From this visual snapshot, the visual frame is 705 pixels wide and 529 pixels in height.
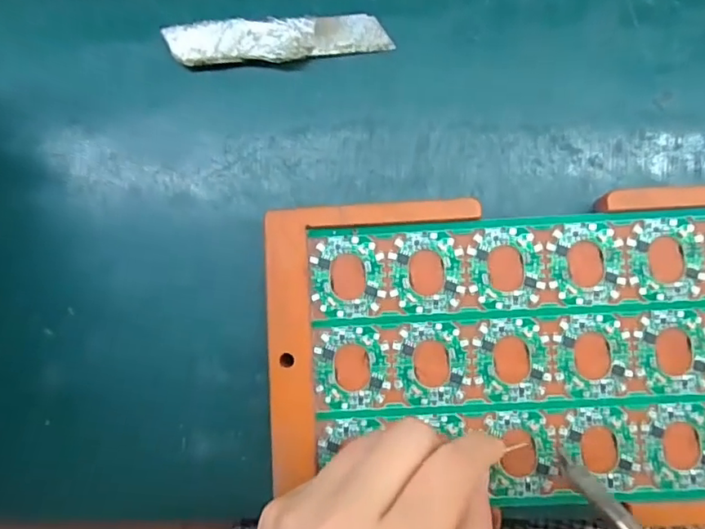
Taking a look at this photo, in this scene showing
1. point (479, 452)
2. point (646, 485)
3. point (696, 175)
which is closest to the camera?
point (479, 452)

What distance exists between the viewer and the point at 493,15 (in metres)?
0.258

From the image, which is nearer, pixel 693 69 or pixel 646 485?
pixel 646 485

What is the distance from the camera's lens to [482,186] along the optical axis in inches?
9.90

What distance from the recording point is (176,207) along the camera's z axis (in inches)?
10.38

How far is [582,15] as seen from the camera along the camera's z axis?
25.3 cm

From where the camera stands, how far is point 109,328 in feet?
0.852

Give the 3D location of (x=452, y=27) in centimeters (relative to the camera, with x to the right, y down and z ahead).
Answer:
(4.7, -10.9, 25.9)

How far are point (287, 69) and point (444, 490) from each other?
196 millimetres

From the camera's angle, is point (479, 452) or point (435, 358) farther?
point (435, 358)

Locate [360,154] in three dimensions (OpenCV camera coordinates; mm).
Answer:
(4, -50, 258)

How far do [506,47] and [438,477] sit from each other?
7.58 inches

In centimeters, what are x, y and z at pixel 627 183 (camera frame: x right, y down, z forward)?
(12.5, -3.6, 24.6)

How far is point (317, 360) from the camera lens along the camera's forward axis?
0.239m

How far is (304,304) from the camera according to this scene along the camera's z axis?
240 millimetres

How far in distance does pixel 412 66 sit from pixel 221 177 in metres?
0.103

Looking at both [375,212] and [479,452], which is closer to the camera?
[479,452]

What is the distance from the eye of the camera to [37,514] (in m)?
0.247

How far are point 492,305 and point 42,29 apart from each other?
252 mm

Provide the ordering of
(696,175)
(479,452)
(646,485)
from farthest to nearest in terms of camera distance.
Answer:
1. (696,175)
2. (646,485)
3. (479,452)

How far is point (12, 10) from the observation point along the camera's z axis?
0.941 feet

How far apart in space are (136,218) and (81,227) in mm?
25

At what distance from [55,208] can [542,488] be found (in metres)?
0.250
